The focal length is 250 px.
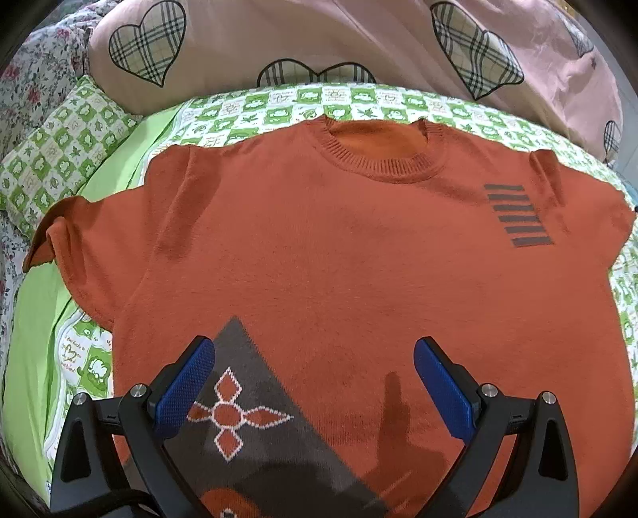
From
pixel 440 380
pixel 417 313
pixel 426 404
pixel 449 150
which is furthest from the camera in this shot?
pixel 449 150

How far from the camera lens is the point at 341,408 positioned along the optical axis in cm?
11.9

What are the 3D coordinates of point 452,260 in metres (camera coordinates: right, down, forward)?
(0.104, -0.006, 0.166)

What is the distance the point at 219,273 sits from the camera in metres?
0.169

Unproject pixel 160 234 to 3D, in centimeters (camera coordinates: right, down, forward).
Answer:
(-13.4, -2.9, 18.5)

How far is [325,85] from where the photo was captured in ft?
1.010

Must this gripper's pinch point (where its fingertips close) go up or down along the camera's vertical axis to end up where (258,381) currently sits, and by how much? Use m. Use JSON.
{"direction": "down", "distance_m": 0.031}

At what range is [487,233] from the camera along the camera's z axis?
17.8 cm

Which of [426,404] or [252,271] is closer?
[426,404]

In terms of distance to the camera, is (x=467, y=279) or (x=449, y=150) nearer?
(x=467, y=279)

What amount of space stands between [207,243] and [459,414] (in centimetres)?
19.5

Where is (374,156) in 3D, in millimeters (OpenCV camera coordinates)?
(63, -116, 232)

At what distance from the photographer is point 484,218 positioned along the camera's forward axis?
187 millimetres

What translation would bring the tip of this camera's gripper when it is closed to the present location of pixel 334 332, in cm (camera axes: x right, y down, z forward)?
(1.3, 0.3, 1.4)

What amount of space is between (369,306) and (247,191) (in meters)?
0.148

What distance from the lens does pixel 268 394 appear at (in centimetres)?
12.6

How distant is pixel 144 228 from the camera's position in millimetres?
198

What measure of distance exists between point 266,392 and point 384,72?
453mm

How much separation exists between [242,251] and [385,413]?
146mm

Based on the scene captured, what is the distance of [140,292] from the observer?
0.162 m

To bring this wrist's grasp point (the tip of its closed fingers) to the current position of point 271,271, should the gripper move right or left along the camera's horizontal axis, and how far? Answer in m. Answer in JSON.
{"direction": "left", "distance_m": 0.029}

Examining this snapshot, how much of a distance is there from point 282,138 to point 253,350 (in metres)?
0.223

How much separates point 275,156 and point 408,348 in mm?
215

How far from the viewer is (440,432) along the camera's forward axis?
10.4 cm

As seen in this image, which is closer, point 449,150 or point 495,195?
point 495,195

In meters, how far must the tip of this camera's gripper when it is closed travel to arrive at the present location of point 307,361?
0.020

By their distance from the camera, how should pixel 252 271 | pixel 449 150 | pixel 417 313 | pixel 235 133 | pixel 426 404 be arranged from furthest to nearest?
1. pixel 235 133
2. pixel 449 150
3. pixel 252 271
4. pixel 417 313
5. pixel 426 404
